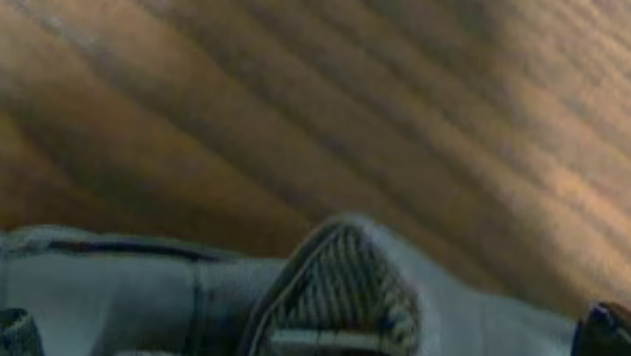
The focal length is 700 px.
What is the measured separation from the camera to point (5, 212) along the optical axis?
0.13 m

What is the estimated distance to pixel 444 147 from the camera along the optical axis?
16.8cm

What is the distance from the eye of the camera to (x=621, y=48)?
188 millimetres

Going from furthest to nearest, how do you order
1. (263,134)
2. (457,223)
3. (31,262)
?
(457,223) → (263,134) → (31,262)

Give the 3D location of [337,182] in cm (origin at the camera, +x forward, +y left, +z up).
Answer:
(15.8, -0.5, -0.1)

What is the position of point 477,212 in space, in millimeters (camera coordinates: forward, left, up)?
(172, -39, -8)

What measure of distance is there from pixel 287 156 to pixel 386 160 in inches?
0.95

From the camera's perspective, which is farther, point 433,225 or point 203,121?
point 433,225

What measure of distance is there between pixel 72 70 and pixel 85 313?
1.81 inches

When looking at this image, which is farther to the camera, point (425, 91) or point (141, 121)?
point (425, 91)

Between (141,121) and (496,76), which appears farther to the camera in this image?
(496,76)

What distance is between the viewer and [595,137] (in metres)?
0.18

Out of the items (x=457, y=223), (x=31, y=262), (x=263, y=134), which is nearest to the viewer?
(x=31, y=262)

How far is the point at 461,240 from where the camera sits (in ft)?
0.56

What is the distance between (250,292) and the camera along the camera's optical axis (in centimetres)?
14.4

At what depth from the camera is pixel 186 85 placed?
143 mm

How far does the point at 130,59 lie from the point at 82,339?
2.12 inches

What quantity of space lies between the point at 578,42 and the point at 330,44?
0.07 metres

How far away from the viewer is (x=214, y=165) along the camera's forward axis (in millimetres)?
147

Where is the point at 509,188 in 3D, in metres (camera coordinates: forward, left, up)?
(0.176, -0.048, -0.002)

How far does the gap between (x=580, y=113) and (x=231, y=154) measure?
95 mm

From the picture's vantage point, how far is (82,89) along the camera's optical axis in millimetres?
136

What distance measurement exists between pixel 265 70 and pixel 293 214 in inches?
1.25
